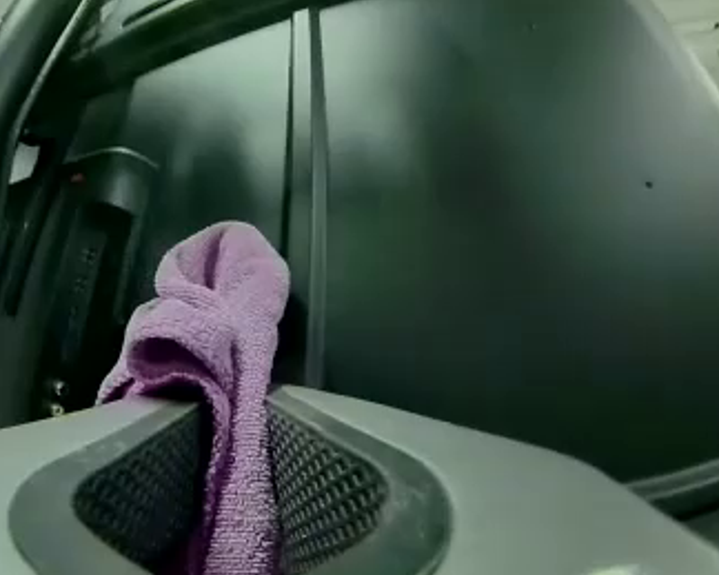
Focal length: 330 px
please estimate depth for the surface at (x=49, y=25)
Give it in mm.
Answer: 112
The surface at (x=371, y=365) is it farther from camera than the surface at (x=265, y=56)? (Y/N)
Answer: N
Quick check: how far is the surface at (x=189, y=391) from the surface at (x=56, y=34) (mm)?
Answer: 243
Who's farther from the camera here, the surface at (x=158, y=254) or the surface at (x=189, y=391)?
Answer: surface at (x=158, y=254)
